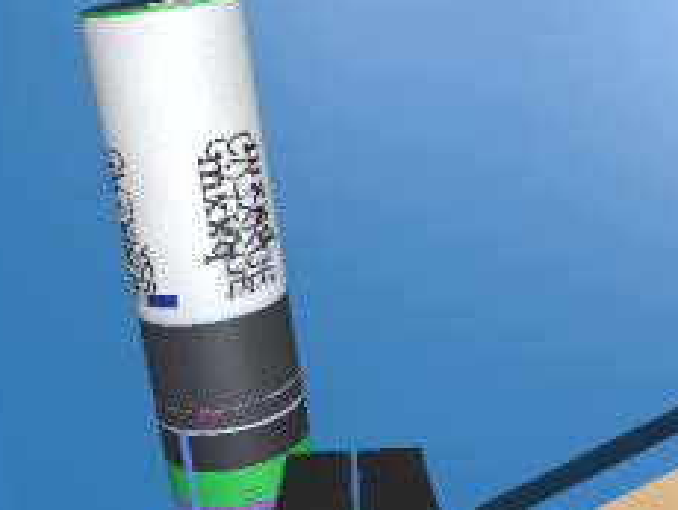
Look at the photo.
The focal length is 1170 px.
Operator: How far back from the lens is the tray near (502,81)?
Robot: 16.4 centimeters from the camera.
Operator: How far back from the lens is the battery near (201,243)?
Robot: 15.1 centimeters from the camera.
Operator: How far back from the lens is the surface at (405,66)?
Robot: 16.4 centimeters from the camera.
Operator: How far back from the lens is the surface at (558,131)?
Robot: 16.6 centimeters from the camera.
